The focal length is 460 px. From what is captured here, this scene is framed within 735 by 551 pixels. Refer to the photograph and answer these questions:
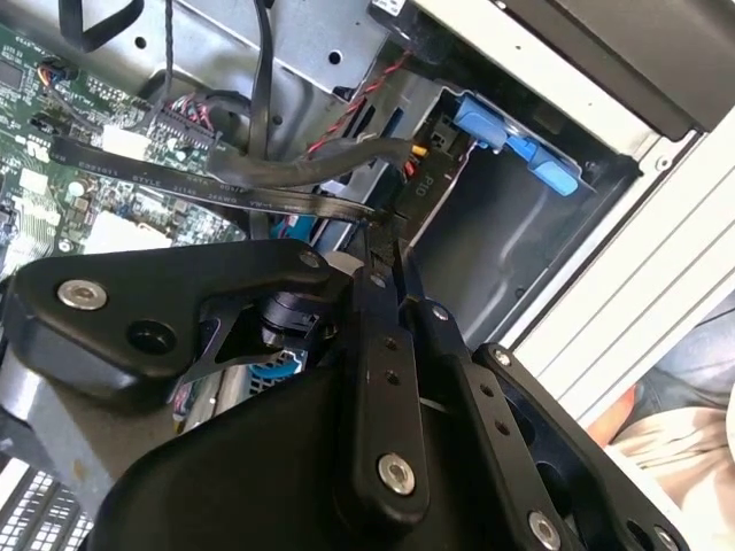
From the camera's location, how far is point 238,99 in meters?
0.250

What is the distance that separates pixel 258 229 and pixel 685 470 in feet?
2.384

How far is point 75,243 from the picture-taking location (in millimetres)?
283

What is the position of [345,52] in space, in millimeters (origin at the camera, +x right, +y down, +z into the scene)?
(-8, -87, 177)

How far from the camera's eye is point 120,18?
0.682ft

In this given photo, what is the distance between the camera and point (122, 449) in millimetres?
62

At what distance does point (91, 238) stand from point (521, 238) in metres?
0.247

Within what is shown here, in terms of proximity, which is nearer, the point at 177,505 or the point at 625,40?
the point at 177,505

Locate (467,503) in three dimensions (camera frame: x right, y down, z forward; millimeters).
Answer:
(16, 36, 72)

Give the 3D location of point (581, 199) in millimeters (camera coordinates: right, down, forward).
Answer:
(78, -28, 164)

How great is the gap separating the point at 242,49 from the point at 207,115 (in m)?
0.042

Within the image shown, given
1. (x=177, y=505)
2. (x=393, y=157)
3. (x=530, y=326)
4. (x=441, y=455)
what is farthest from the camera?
(x=530, y=326)

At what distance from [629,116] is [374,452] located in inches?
4.84

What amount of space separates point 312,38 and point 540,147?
0.313 ft

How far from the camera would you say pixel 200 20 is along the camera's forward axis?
0.800 feet

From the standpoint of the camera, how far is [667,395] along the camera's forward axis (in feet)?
2.180

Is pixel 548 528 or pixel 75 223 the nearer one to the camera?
pixel 548 528

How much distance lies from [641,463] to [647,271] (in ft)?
1.338

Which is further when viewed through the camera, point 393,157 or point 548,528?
point 393,157

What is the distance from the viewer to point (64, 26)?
173 millimetres

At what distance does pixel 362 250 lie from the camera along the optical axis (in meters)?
0.138

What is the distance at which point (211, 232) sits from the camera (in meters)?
0.290

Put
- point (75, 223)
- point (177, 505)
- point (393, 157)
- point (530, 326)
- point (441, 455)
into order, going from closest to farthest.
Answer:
point (177, 505) → point (441, 455) → point (393, 157) → point (530, 326) → point (75, 223)
